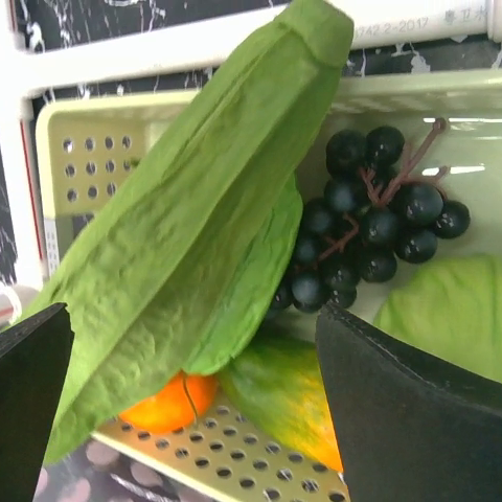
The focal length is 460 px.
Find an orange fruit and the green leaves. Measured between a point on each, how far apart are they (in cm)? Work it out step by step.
Orange fruit: pixel (173, 403), depth ≈ 26.1 cm
Green leaves: pixel (194, 220), depth ≈ 16.0 cm
Difference across the image ≈ 9.8 cm
Depth difference = 26.1 − 16.0 = 10.1 cm
Total distance = √(difference across the image² + depth difference²) = √(9.8² + 10.1²) = 14.1 cm
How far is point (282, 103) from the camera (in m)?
0.139
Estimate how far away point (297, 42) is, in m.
0.134
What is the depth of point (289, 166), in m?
0.156
